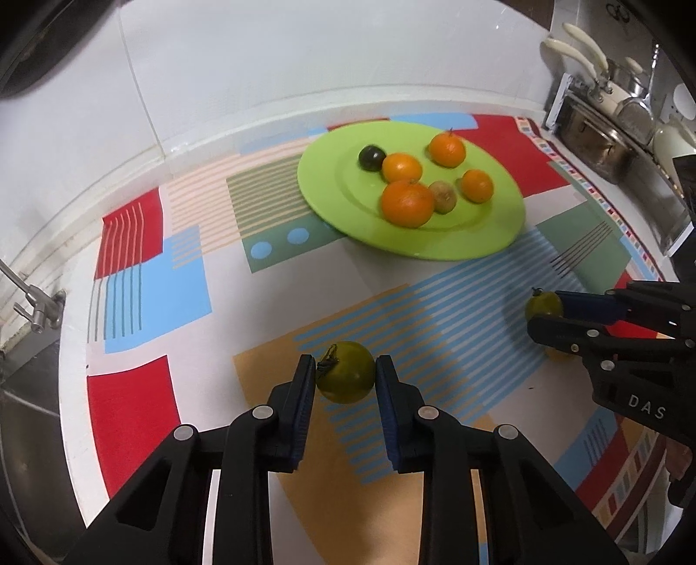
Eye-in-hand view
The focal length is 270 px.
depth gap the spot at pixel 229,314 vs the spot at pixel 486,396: 29 mm
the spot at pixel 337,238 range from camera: 200 mm
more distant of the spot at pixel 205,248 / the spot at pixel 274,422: the spot at pixel 205,248
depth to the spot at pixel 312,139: 259 mm
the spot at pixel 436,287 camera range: 178 mm
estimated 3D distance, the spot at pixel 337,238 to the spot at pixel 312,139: 146 mm
